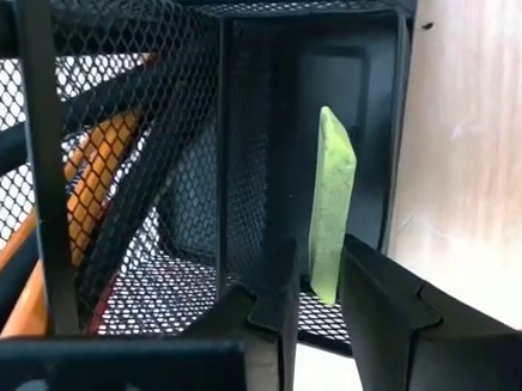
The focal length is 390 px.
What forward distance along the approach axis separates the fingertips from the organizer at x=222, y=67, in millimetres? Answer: Around 44 millimetres to go.
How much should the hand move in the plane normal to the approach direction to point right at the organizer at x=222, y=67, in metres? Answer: It's 0.030 metres to the left and 0.046 metres up.
